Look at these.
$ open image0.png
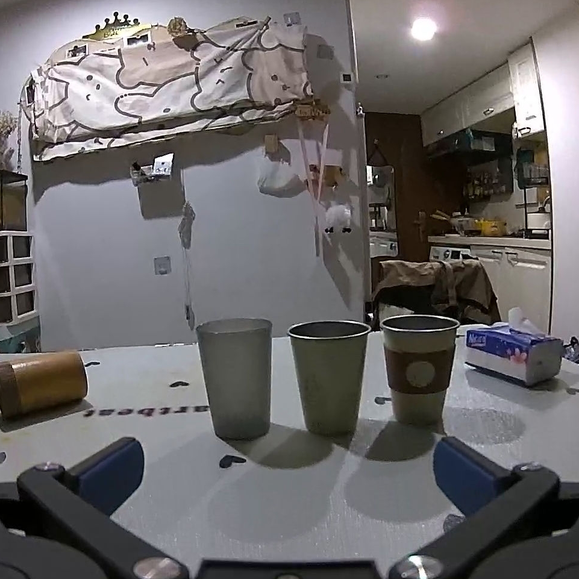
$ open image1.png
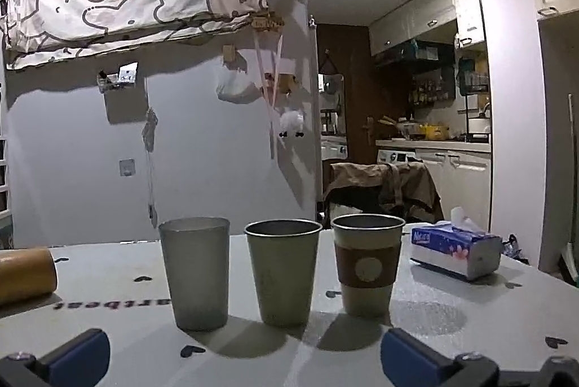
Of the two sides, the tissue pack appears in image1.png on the right.
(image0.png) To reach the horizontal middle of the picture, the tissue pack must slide left.
